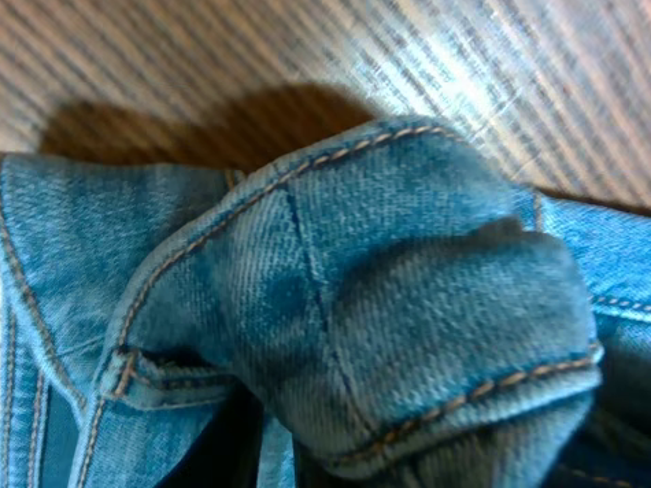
Give the horizontal offset in the image from the fingertips to the light-blue denim jeans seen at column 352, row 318. Answer: Right 12 mm
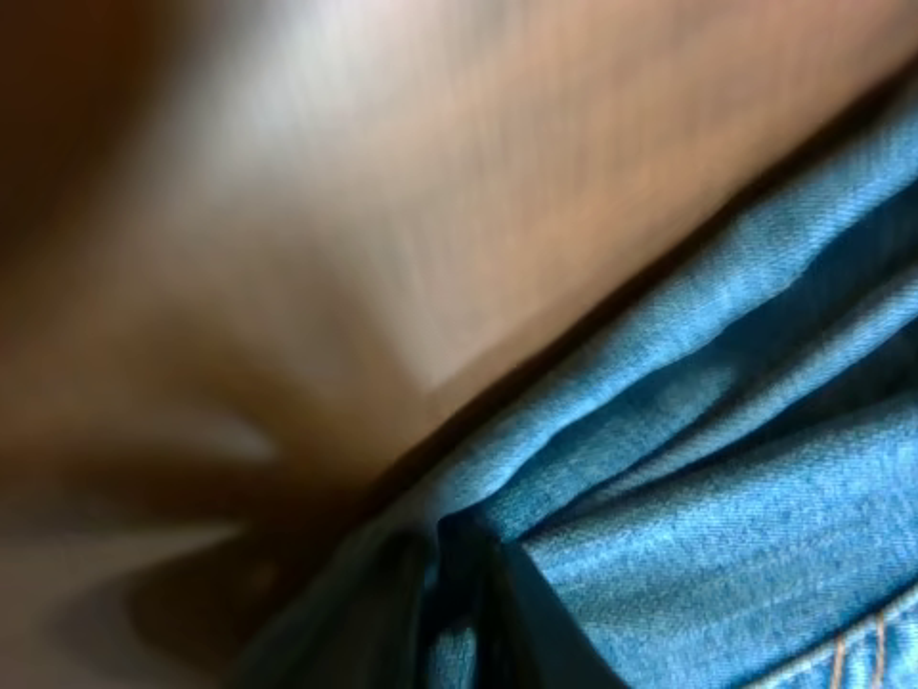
Give the horizontal offset in the image from the fingertips to the light-blue denim jeans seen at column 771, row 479. Answer: Right 56 mm
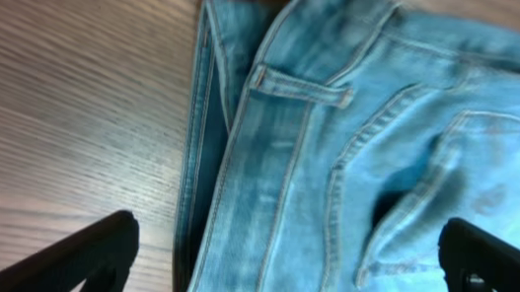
Give the horizontal offset in the image from the fingertips to the light-blue denim jeans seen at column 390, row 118. Answer: Right 63 mm
